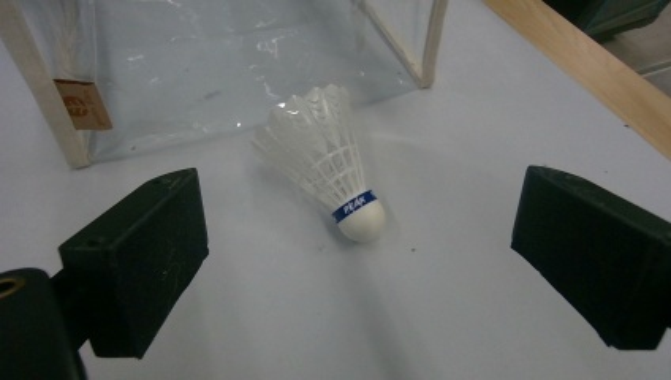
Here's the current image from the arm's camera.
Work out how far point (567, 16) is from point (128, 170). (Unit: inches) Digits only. 61
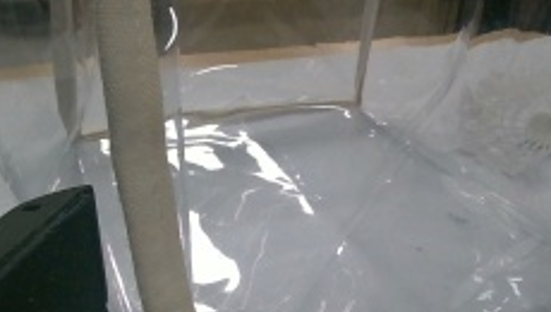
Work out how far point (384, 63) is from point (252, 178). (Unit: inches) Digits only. 10
